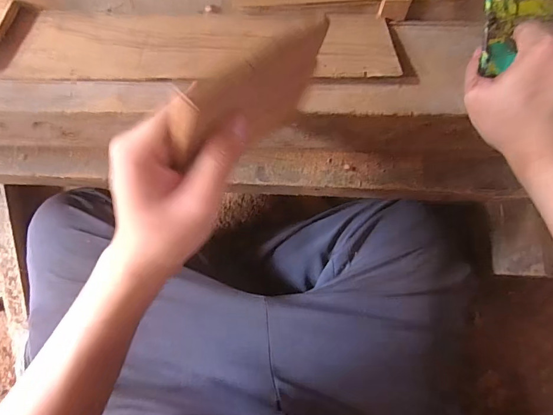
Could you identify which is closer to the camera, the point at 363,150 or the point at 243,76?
the point at 243,76

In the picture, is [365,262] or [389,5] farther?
[365,262]

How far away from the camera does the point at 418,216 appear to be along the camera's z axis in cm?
51.1

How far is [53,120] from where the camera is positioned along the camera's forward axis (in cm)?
35.5

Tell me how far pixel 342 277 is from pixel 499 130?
0.250 meters

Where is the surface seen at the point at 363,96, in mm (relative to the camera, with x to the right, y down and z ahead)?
(81, -104, 377)

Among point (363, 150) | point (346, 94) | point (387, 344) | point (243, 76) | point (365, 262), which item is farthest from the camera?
point (365, 262)

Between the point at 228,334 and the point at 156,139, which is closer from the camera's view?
the point at 156,139

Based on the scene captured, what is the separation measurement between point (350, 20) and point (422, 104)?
0.410 feet

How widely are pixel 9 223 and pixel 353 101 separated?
1.901ft

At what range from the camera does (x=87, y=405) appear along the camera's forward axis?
0.294 meters

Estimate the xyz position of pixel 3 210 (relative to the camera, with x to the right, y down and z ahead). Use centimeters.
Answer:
(-45.1, 0.5, 61.9)

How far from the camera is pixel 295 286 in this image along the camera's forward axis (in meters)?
0.555

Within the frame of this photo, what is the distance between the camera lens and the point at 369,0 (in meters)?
0.433

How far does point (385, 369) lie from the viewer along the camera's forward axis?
455mm

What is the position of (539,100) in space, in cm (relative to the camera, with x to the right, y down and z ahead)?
(21.0, -8.5, 33.1)

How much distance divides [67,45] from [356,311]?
0.433 m

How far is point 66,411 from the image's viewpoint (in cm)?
27.4

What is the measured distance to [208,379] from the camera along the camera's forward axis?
410 mm

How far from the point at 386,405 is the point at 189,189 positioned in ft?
1.129

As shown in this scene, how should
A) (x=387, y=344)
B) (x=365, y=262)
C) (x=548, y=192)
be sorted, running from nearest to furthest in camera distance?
(x=548, y=192)
(x=387, y=344)
(x=365, y=262)

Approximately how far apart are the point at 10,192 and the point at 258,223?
16.43 inches

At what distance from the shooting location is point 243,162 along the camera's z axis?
0.408 meters
